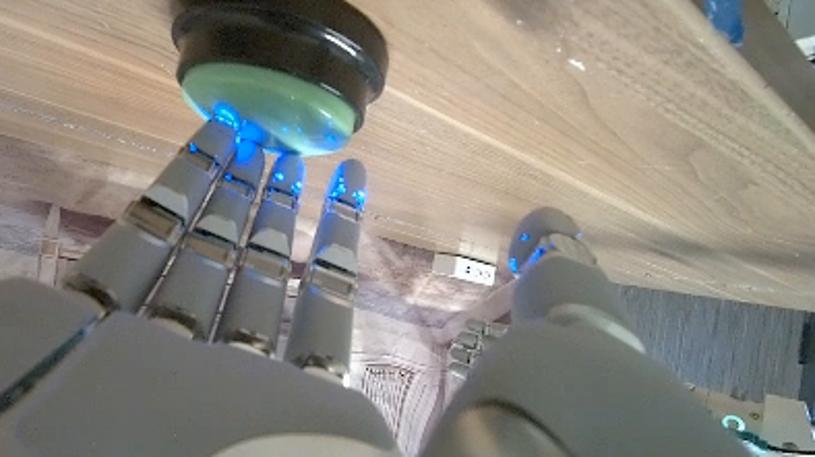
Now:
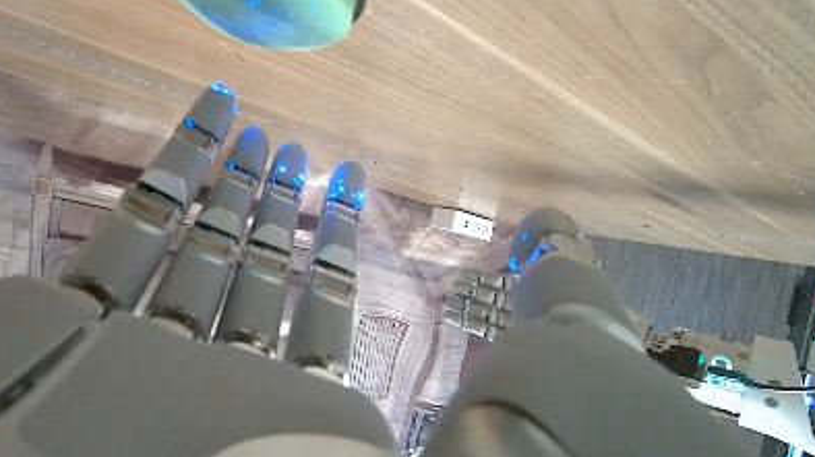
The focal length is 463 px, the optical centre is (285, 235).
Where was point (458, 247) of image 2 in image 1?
[461, 292]
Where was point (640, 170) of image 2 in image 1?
[636, 231]
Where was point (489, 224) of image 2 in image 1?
[491, 269]
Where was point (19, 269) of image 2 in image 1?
hidden
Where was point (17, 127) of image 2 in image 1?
[25, 189]
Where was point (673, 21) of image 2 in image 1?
[654, 125]
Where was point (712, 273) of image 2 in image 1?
[718, 311]
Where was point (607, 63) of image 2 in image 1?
[595, 152]
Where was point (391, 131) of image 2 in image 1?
[391, 194]
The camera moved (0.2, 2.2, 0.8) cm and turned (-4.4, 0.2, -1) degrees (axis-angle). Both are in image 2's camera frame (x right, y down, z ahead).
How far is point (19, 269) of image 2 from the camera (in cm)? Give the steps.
In image 1: hidden, so can't triangulate
Depth by eye ≈ 68.8 cm
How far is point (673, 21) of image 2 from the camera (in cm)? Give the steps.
In image 1: (654, 125)
Lens distortion: small, but non-square pixels can throw off triangulation
Depth by eye ≈ 17.4 cm
